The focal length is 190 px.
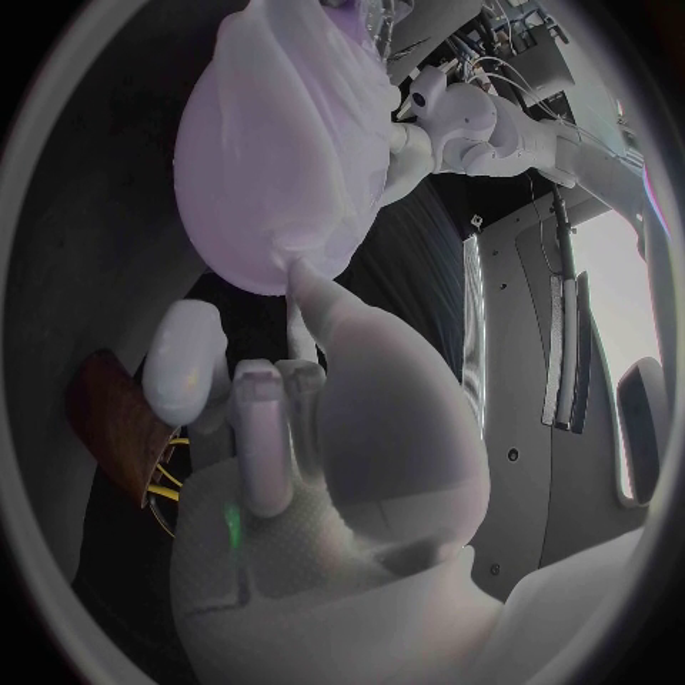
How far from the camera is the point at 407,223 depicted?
1.26 metres

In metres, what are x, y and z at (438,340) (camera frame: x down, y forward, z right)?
(-0.005, 1.231, 0.707)

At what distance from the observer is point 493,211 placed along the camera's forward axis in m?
1.78

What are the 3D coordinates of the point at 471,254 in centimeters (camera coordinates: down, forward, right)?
(-86.1, 195.6, 166.9)

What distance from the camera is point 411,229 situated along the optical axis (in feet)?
4.18

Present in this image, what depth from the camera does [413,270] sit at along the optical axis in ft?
3.85

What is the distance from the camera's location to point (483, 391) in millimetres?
1236

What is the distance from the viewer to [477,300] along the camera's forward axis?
5.376 feet

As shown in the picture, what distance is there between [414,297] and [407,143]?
3.488 feet

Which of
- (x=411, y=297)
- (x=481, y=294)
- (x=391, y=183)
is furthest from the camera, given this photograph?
(x=481, y=294)

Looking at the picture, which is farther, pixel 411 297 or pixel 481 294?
pixel 481 294

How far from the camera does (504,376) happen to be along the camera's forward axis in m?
1.14

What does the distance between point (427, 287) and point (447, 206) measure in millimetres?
1544

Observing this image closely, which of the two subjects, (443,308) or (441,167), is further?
(443,308)

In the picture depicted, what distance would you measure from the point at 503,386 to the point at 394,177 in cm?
155.9

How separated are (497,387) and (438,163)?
152.3 cm

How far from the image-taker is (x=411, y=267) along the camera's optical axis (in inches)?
45.96
